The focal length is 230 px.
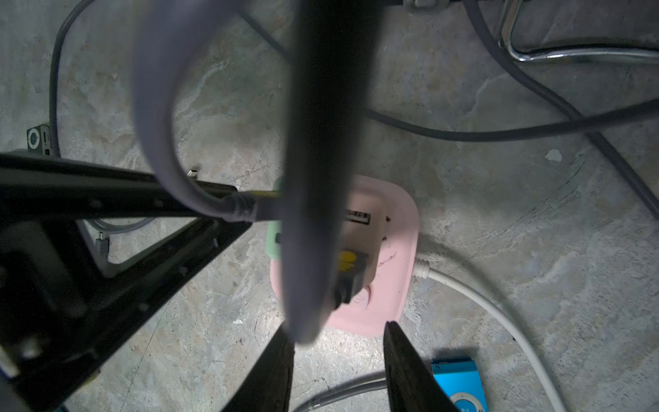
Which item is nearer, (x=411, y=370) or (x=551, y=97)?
(x=411, y=370)

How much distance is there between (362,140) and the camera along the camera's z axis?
0.180 m

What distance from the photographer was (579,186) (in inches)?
5.66

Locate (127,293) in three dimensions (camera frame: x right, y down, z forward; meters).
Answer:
(-0.075, 0.030, 0.084)

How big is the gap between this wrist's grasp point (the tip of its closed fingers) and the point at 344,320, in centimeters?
6.5

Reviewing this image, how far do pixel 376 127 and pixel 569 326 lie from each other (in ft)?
0.576

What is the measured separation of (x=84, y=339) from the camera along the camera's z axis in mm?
70

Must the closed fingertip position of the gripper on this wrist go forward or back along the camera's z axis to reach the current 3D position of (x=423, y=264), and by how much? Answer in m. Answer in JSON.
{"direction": "forward", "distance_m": 0.057}

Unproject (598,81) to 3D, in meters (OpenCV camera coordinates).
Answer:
(0.159, -0.069, 0.140)

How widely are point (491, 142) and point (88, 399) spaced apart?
0.492 metres

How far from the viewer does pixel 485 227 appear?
158mm

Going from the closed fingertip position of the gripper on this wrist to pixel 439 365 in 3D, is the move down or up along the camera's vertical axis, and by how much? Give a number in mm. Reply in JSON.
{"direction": "down", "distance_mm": 55}

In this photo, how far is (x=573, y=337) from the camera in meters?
0.146

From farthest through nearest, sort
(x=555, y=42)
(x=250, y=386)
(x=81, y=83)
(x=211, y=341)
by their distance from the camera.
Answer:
1. (x=81, y=83)
2. (x=211, y=341)
3. (x=555, y=42)
4. (x=250, y=386)

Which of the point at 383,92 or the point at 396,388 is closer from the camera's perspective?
the point at 396,388

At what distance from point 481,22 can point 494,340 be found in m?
0.201

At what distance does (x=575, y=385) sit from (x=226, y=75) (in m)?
0.341

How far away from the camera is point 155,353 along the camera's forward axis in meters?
0.247

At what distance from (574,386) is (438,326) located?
0.084 metres

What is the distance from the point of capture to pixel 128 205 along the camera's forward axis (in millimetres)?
72

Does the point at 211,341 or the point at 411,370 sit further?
the point at 211,341

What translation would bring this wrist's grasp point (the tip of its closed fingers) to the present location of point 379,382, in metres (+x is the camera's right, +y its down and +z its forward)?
(0.033, 0.079, 0.084)

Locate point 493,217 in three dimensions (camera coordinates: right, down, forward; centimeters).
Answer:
(10.7, 0.9, 15.7)

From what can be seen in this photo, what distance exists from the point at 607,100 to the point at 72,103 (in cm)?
49.9

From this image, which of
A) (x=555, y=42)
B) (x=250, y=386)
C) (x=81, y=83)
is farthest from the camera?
(x=81, y=83)

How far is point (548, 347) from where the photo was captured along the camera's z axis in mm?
150

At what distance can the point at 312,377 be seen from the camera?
0.646ft
